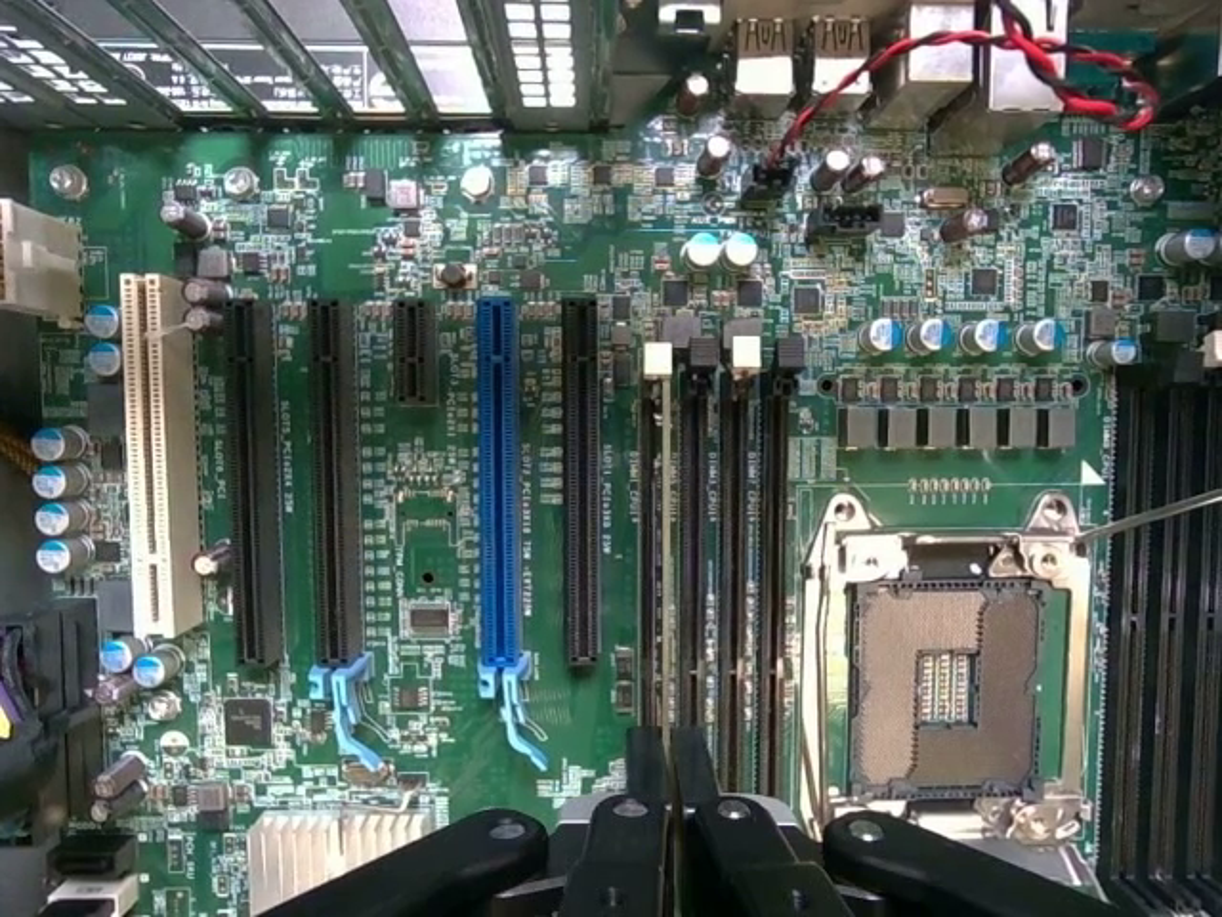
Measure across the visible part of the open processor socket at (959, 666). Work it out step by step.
Physical span: about 7.8 cm
Opposite edges: (802, 664), (1087, 668)
Span in the image = sqrt((1087 - 802)^2 + (668 - 664)^2) = 285 px
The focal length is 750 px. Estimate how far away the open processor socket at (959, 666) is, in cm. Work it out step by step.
Depth = focal length * physical span / span in the image = 750 * 7.8 / 285 = 20.5 cm
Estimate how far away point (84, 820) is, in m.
0.19
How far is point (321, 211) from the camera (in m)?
0.19
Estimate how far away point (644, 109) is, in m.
0.19
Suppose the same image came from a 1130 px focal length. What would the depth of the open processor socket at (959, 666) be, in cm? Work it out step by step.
Depth = focal length * physical span / span in the image = 1130 * 7.8 / 285 = 30.9 cm
